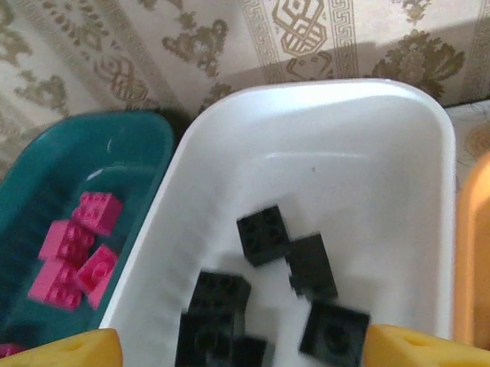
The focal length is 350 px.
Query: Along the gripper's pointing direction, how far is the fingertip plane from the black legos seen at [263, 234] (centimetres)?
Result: 13.3
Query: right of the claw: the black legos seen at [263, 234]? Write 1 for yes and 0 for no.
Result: 1
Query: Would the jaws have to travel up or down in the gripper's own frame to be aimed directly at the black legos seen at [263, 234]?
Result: down
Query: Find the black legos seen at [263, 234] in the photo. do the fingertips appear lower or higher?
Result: lower
